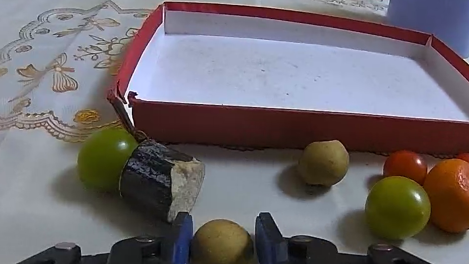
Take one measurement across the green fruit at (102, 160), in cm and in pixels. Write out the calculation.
Physical size ≈ 3.5 cm
Edge pixels: (90, 188), (118, 126)
Size in the image = √((118 - 90)² + (188 - 126)²) = 68 px
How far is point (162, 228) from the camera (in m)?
0.17
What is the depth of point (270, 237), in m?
0.12
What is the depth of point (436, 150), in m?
0.24
